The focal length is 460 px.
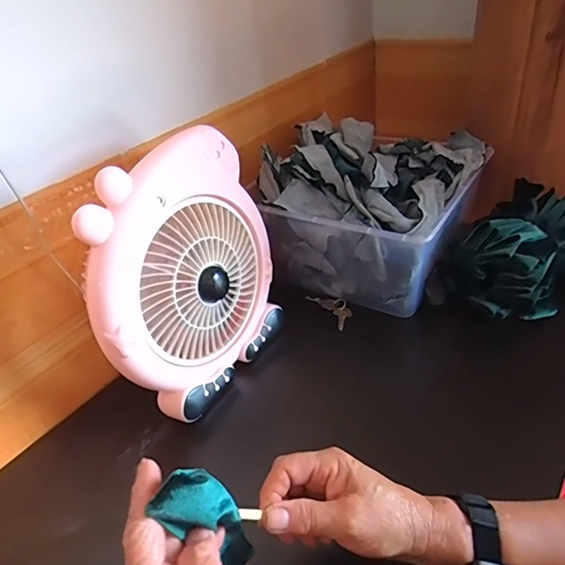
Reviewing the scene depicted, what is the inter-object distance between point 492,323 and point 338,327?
20.2 cm

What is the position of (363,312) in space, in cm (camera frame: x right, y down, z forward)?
(11.5, 4.3, 65.5)

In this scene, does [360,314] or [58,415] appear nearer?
[58,415]

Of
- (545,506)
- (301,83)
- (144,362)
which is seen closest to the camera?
(545,506)

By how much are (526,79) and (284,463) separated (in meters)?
0.62

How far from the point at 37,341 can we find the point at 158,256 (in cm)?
18.3

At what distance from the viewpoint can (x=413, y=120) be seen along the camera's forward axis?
106.5cm

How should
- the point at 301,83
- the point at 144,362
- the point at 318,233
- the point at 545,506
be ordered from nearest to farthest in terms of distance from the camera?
the point at 545,506, the point at 144,362, the point at 318,233, the point at 301,83

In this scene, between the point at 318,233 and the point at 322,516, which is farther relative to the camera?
the point at 318,233

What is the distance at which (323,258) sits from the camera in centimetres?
64.5

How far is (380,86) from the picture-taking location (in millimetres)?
1051

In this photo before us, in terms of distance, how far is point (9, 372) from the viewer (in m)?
0.50

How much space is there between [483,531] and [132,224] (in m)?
0.39

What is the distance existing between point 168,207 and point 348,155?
1.044 feet

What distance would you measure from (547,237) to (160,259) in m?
0.49

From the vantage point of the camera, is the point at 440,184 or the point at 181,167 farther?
the point at 440,184

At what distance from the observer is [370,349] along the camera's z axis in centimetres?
63.0

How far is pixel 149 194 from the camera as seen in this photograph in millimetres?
444

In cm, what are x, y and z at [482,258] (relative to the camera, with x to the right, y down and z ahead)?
(25.0, -3.0, 57.3)

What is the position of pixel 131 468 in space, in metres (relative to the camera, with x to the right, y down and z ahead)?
(-0.160, 0.198, 0.494)

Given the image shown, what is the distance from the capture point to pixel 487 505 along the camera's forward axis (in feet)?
1.11

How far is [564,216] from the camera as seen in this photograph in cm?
63.2

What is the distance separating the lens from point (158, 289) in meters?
0.47
